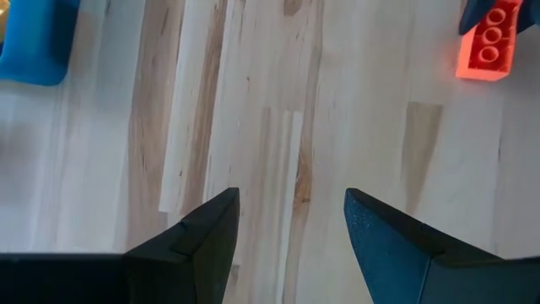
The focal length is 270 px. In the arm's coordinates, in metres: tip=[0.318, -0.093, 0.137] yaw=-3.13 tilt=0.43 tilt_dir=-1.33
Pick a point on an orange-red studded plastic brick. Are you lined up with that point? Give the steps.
Orange-red studded plastic brick: pixel (488, 42)
Where the gripper would land: (300, 186)
Offset right in the image ~ 0.154 m
Offset up in the image ~ 0.117 m
Image right, in the arm's axes = (cos(yaw), sin(yaw)) = (cos(-3.13), sin(-3.13)) = (-1.000, -0.012)
Image up, in the arm's axes = (-sin(yaw), cos(yaw)) = (0.012, -1.000)
Move = offset right * image right + offset up * image up = 0.154 * (-1.000, -0.012) + 0.117 * (0.012, -1.000) = (-0.153, -0.119) m
Target = tip + move = (0.318, -0.093) + (-0.153, -0.119) = (0.165, -0.212) m
Distance to move = sqrt((-0.153)**2 + (-0.119)**2) = 0.194 m
Lined up (within 0.02 m)? 0.194 >= 0.02, so no
